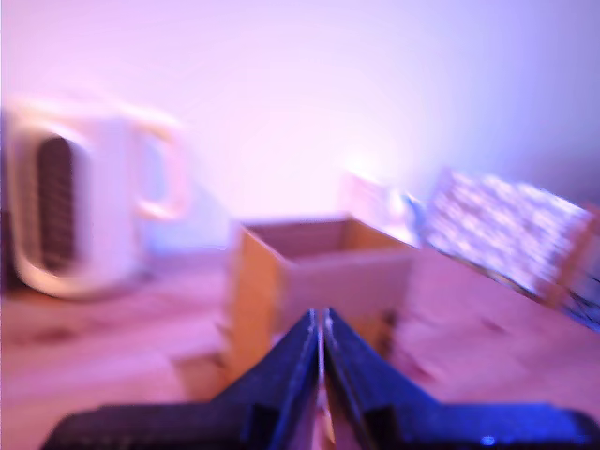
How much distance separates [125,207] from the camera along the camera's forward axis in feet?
1.718

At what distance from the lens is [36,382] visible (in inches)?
15.57

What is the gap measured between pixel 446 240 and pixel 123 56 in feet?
2.323

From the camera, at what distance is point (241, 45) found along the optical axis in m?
0.619

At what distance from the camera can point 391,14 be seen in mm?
705

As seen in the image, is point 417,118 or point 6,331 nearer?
point 6,331

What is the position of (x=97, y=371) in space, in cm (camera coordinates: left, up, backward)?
(20.1, -14.1, -41.8)

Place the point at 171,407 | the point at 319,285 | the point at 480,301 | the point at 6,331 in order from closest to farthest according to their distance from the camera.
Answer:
the point at 171,407 < the point at 319,285 < the point at 6,331 < the point at 480,301

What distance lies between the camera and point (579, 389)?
1.615ft

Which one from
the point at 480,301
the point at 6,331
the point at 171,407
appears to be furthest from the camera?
the point at 480,301

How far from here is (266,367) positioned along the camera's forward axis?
0.091m

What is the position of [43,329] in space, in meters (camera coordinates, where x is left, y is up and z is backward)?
(0.284, -0.111, -0.466)

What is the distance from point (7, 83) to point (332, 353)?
1.928 feet

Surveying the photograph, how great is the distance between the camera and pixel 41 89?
532 millimetres

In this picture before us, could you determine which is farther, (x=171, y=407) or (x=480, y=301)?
(x=480, y=301)

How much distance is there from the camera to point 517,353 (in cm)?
54.5

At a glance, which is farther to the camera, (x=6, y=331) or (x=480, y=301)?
(x=480, y=301)

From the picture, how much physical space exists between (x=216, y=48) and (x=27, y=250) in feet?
1.185

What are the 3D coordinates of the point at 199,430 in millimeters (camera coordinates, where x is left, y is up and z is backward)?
(13, -26, -55)

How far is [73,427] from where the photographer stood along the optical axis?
5.5cm

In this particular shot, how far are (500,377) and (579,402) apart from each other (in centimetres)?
8.5

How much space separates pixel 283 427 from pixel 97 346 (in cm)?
44.9

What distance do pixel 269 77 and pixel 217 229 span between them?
10.40 inches
